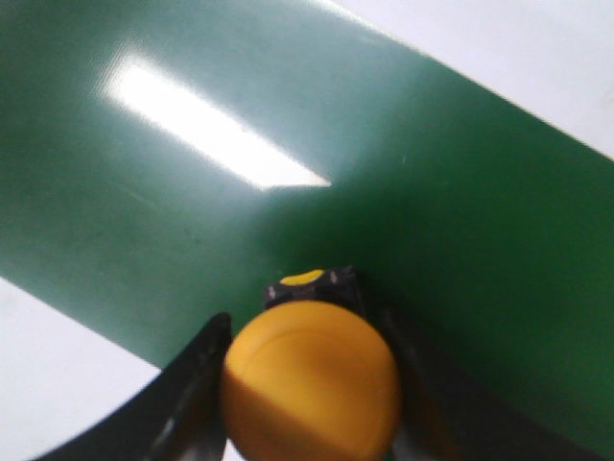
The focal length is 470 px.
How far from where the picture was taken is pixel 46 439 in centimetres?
24.3

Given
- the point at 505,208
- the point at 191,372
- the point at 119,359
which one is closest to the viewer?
the point at 191,372

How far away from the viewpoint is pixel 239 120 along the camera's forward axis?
0.171 metres

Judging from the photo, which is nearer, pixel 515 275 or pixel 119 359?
pixel 515 275

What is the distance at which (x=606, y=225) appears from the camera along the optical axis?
169 mm

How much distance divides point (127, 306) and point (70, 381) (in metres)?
0.100

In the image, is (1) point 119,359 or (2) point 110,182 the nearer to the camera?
(2) point 110,182

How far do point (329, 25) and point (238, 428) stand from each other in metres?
0.137

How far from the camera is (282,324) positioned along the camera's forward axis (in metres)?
0.093

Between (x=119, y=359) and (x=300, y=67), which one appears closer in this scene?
(x=300, y=67)

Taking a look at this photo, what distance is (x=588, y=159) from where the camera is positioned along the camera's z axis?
0.551 feet

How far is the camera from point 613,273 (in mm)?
170

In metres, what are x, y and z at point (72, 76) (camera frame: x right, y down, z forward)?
(-0.084, -0.051, 0.172)

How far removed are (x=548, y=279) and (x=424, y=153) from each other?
2.49 inches

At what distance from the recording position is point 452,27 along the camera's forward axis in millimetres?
231

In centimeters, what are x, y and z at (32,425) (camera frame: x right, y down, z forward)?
(-13.9, 10.6, 24.4)

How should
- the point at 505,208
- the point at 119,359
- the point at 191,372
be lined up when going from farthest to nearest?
1. the point at 119,359
2. the point at 505,208
3. the point at 191,372

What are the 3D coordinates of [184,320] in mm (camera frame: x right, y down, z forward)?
(-44, 37, 175)

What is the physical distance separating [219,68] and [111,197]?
6.1 cm

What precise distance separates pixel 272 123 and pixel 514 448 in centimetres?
13.2

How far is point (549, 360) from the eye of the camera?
17.2 cm

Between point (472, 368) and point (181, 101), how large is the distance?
0.143m

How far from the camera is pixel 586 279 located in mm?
170
